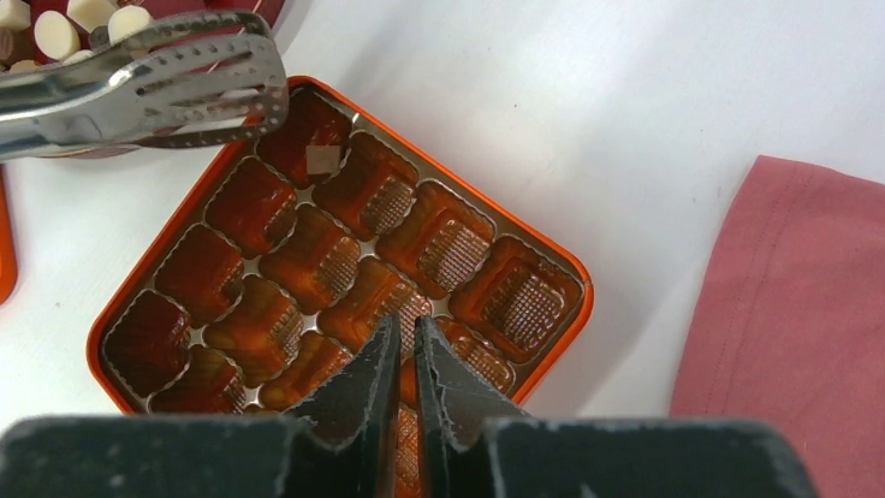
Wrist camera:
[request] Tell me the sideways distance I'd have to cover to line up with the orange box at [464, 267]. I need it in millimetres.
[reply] For the orange box at [464, 267]: 28mm right.
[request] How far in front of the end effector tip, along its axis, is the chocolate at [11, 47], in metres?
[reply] I'd say 0.28m.
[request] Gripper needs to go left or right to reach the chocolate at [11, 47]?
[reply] Left, as far as I can tell.
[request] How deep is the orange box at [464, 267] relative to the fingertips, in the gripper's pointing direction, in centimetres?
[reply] 8cm forward.
